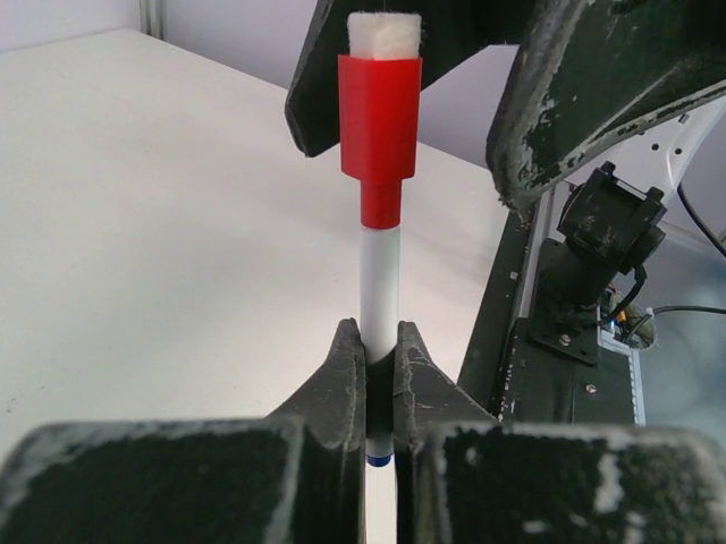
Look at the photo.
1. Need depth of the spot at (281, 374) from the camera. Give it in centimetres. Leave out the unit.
38.1
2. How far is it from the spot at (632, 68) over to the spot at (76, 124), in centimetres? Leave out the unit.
63.5
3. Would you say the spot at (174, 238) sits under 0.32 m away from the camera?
no
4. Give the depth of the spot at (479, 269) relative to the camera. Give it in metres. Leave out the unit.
0.548
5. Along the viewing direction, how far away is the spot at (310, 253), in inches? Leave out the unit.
19.7
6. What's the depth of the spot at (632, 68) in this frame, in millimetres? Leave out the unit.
87
